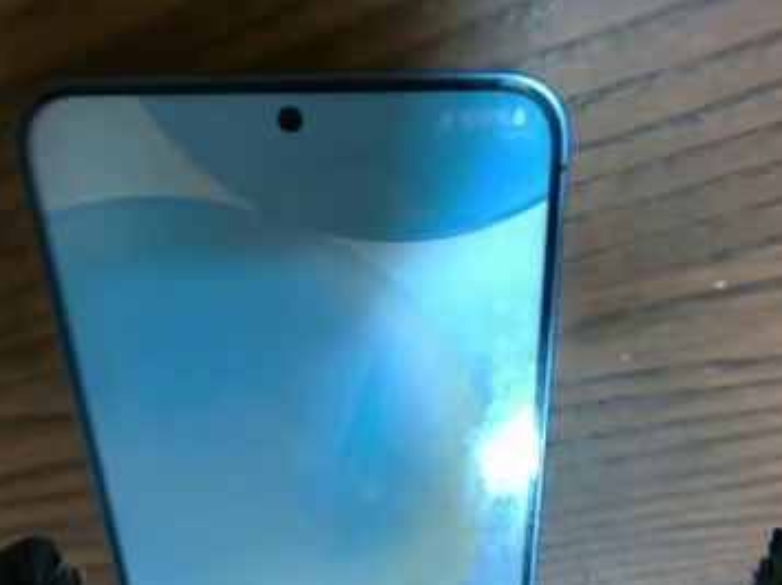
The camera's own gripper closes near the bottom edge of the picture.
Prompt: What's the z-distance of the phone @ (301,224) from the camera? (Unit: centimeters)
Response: 9.9 centimetres

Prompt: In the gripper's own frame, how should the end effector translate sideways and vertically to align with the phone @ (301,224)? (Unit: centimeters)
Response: Left by 1.6 centimetres, then up by 4.1 centimetres

